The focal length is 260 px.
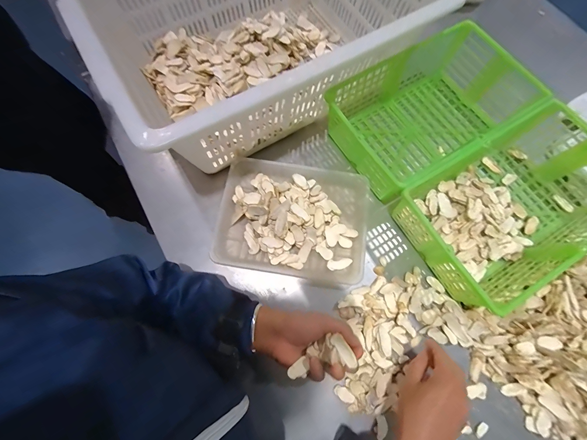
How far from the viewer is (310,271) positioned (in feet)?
1.48

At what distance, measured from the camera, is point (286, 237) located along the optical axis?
43.2 centimetres

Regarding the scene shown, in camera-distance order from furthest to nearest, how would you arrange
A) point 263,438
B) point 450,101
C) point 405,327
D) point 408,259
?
point 450,101 > point 408,259 > point 405,327 > point 263,438

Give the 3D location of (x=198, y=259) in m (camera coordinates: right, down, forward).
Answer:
(-0.168, 0.069, 0.450)

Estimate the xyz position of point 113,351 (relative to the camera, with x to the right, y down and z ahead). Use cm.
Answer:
(-14.1, 10.2, 19.9)

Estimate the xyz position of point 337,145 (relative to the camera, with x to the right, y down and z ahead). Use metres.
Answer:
(0.093, -0.156, 0.533)

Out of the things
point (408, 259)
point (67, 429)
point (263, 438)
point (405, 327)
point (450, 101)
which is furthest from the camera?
point (450, 101)

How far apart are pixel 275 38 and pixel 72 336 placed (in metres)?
0.55

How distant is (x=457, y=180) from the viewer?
1.589ft

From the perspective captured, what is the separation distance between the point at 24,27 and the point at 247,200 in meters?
0.62

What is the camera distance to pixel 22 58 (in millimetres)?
637

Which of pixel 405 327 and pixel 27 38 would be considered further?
pixel 27 38

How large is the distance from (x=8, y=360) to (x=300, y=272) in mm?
341

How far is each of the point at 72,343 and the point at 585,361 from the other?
0.62 m

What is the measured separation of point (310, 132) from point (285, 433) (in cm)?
52.7

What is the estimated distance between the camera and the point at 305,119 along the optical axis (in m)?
0.51

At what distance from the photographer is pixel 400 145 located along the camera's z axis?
0.53 metres

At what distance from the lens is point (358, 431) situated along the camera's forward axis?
0.38 metres

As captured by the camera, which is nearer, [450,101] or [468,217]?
[468,217]

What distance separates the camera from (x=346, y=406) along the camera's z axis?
391 mm

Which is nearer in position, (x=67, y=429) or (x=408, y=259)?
(x=67, y=429)

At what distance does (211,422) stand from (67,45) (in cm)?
82.3

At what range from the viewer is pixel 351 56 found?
35.0cm
